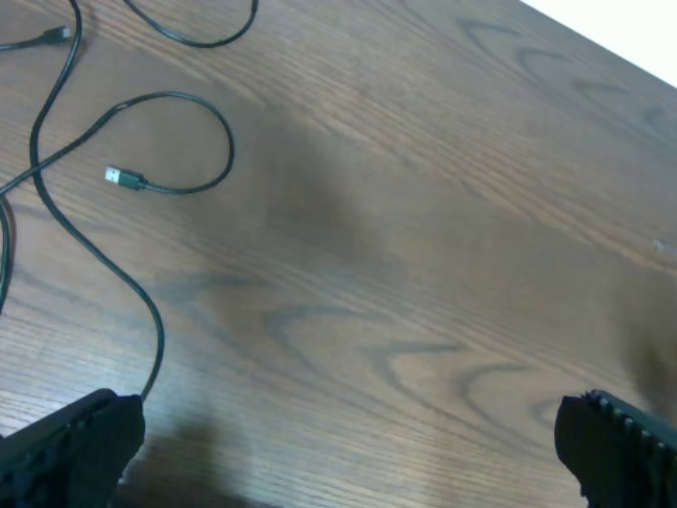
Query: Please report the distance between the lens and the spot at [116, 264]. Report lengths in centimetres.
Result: 40.4 cm
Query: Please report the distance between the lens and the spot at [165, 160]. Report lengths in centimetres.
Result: 44.2 cm
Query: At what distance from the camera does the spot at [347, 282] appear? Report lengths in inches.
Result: 18.3 in
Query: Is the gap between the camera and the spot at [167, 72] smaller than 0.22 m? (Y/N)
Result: N
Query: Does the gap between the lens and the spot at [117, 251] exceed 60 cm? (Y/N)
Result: N
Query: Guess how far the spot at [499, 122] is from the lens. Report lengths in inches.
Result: 23.2 in
